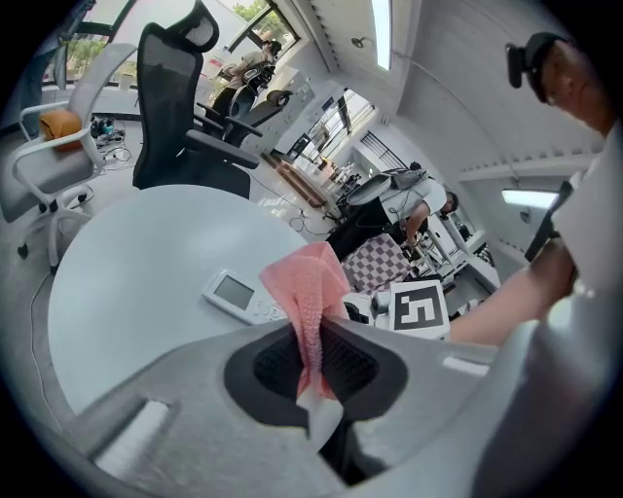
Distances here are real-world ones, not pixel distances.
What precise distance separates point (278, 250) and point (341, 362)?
264mm

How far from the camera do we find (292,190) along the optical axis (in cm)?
284.8

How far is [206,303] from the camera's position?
15.5 cm

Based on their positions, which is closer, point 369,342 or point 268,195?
point 369,342

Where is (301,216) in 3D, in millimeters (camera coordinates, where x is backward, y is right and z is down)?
(-2351, -159, -470)

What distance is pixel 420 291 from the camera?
143mm

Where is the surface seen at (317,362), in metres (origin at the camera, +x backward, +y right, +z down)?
(-0.096, 0.005, 0.091)

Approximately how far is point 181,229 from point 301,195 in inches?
115.54

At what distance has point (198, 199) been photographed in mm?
238

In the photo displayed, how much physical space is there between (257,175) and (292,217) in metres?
0.995

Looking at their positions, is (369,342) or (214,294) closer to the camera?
(369,342)

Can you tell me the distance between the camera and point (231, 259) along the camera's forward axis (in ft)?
0.729

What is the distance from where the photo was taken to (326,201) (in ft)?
10.197

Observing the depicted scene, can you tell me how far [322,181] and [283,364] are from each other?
12.247 feet

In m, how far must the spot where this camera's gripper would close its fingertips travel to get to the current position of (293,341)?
0.031

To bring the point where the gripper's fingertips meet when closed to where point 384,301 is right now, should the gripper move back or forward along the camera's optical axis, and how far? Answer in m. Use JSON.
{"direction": "forward", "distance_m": 0.055}

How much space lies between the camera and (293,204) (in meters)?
2.448

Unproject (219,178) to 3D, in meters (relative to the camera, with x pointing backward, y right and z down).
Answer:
(-0.639, -0.463, -0.339)

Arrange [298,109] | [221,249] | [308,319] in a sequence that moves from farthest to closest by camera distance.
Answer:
1. [298,109]
2. [221,249]
3. [308,319]

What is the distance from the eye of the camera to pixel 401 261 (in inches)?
55.83

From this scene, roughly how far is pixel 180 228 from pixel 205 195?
10.6cm

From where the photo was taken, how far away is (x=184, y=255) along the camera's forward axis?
0.551 ft

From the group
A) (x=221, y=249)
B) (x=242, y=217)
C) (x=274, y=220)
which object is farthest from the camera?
(x=274, y=220)

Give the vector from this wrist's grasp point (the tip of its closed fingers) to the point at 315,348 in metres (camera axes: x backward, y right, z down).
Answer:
(0.014, -0.004, 0.024)

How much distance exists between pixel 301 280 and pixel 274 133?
361.0 centimetres

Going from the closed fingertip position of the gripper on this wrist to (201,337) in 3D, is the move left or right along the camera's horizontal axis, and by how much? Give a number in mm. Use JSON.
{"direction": "left", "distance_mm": 131}

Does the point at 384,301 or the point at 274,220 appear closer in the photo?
the point at 384,301
